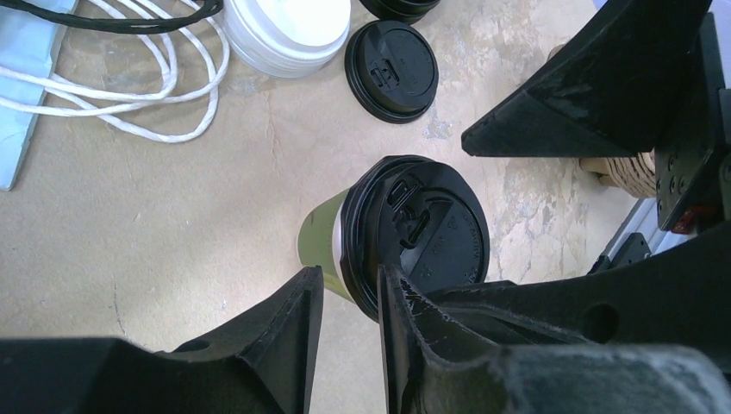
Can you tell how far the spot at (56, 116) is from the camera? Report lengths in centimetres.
21.1 centimetres.
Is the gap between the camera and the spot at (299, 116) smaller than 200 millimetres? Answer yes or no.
No.
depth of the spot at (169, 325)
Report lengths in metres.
0.229 metres.
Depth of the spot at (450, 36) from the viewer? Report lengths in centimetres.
36.5 centimetres.
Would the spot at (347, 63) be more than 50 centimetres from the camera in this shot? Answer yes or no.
No.
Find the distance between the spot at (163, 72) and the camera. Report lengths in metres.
0.233 metres.
